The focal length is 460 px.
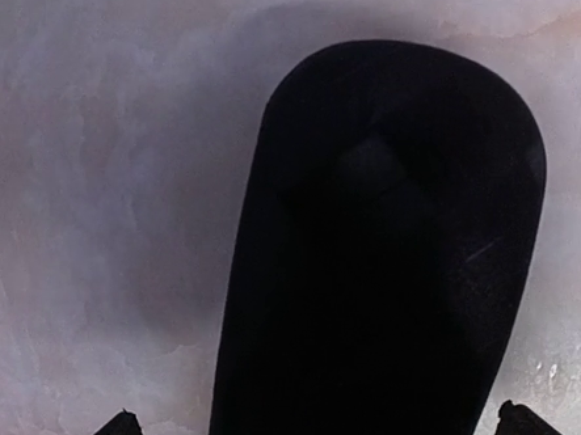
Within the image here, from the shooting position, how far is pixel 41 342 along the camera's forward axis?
6.02 inches

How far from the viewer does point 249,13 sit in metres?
0.117

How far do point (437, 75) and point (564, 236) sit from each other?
0.058 metres

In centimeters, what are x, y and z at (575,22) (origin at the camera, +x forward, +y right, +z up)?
(9.6, 7.3, 5.0)

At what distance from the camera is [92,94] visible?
0.132 metres

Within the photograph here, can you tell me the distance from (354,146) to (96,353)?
118mm

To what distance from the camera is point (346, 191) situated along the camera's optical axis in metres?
0.082

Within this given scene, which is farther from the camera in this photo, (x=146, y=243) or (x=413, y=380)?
(x=146, y=243)

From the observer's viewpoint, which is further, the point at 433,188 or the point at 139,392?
the point at 139,392

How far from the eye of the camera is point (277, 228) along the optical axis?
8.6cm

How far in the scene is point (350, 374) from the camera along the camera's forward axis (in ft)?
0.279

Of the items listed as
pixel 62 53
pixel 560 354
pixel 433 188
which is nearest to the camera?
pixel 433 188

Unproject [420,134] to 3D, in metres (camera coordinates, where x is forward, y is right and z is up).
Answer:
(0.080, 0.023, 0.015)

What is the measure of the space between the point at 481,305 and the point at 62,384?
0.150 meters

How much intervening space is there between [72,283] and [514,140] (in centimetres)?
13.8

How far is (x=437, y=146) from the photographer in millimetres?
80

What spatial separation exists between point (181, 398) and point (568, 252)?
123mm

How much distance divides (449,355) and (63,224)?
123 mm

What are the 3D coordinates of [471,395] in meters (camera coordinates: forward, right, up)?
(0.084, 0.036, -0.036)

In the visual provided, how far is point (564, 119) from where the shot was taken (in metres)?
0.101

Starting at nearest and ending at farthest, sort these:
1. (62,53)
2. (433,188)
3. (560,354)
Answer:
(433,188), (560,354), (62,53)

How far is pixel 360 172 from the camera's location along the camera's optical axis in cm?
8.1

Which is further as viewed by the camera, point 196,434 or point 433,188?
point 196,434
